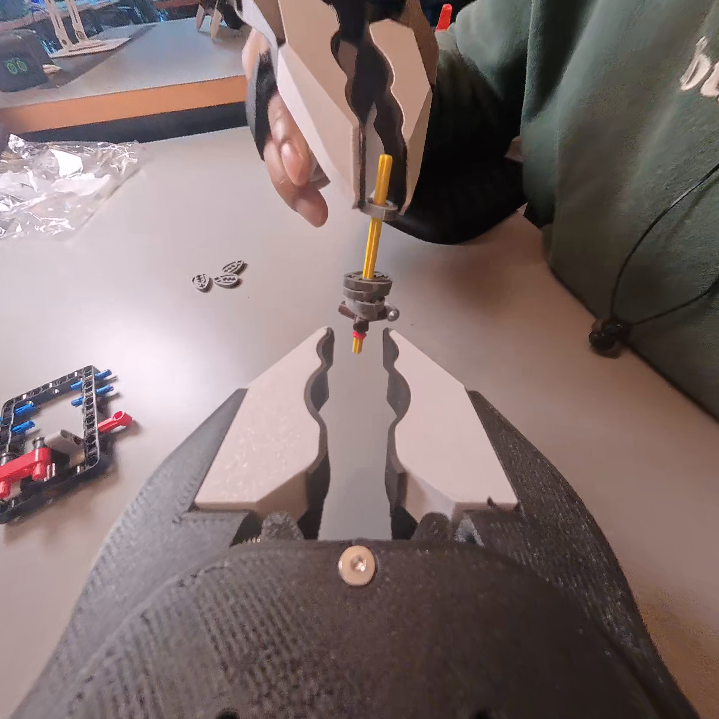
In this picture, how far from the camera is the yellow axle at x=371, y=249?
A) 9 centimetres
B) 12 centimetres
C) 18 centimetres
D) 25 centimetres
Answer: B
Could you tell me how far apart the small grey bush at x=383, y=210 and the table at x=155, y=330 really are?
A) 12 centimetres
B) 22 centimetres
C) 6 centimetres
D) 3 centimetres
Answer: B
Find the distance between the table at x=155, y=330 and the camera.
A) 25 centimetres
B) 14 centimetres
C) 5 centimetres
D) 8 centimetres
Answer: A
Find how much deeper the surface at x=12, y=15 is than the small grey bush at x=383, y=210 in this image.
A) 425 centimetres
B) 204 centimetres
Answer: B
